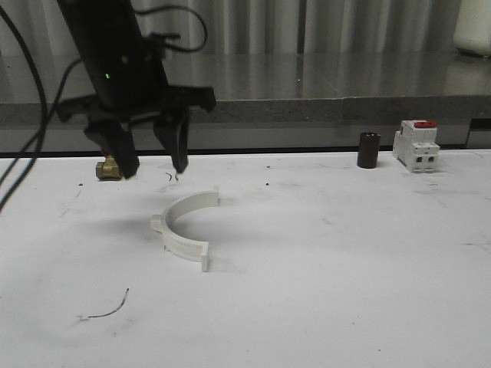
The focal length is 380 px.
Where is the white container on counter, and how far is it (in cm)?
(472, 31), 101.3 cm
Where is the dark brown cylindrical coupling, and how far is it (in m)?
(367, 151), 0.578 m
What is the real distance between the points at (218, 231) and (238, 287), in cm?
9.9
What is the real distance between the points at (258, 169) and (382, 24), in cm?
85.9
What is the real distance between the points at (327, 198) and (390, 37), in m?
0.98
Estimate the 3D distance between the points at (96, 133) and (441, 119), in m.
0.54
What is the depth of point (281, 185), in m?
0.55
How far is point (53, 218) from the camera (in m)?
0.47
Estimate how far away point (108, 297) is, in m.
0.34
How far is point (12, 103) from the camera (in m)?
0.62
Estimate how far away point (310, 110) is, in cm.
62.0
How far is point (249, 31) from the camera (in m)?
1.21
